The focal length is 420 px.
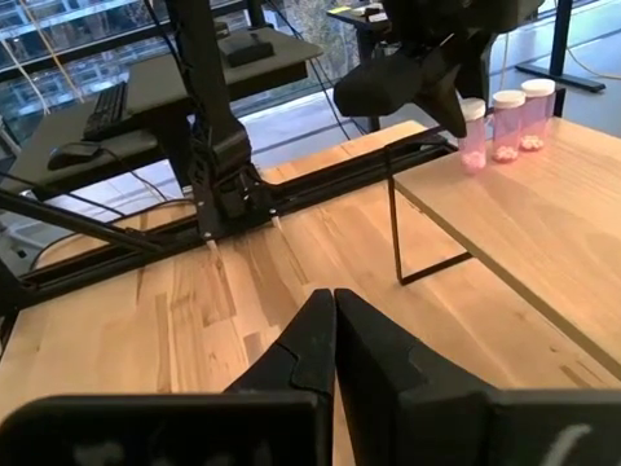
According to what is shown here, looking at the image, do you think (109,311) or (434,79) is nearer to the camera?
(434,79)

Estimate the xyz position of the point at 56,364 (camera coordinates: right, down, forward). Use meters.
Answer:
(-0.314, 0.162, 0.505)

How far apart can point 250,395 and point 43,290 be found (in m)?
0.703

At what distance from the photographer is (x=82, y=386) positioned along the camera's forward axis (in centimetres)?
46.9

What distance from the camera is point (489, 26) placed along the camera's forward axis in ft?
1.045

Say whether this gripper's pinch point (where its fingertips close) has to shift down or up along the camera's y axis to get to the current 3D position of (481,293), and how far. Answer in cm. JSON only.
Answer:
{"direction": "down", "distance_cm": 4.8}

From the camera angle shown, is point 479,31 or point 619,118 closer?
point 479,31

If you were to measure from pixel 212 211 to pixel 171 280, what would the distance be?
124 millimetres

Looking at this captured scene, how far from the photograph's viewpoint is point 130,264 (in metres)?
0.633

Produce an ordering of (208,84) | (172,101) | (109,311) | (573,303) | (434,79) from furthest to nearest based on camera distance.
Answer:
(172,101) → (109,311) → (208,84) → (434,79) → (573,303)

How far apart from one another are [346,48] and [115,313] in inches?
135.15

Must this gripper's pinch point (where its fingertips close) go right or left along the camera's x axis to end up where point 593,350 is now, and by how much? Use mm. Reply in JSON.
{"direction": "right", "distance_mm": 150}

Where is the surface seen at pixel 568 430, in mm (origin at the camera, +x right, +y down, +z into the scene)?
(22, 17, 36)

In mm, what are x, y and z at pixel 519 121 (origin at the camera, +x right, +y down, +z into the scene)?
(188, -101, 383)

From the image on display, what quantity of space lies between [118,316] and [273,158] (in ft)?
7.735

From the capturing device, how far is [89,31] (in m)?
3.034

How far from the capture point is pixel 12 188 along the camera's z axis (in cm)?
86.4

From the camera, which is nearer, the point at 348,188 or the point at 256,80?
the point at 348,188

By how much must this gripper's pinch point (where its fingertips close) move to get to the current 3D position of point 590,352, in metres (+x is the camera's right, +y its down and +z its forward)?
(0.150, 0.049, 0.130)

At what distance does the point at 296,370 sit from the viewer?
0.209 feet

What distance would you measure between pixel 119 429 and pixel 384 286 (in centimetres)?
48.6

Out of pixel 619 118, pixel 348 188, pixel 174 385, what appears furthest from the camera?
pixel 619 118

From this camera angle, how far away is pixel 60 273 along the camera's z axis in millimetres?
647

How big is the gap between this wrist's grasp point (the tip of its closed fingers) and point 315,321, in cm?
2.7

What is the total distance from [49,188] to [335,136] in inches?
88.73

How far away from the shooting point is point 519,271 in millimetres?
288

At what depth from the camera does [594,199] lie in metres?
0.331
